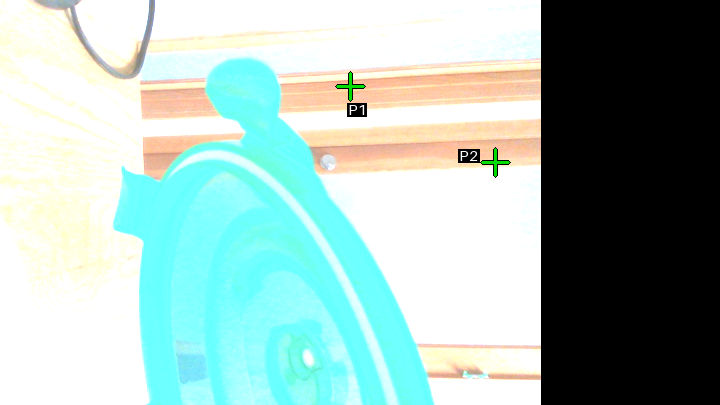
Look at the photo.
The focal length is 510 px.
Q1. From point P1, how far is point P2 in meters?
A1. 0.74

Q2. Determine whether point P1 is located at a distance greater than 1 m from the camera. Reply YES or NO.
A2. YES.

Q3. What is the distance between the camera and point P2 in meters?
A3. 2.19

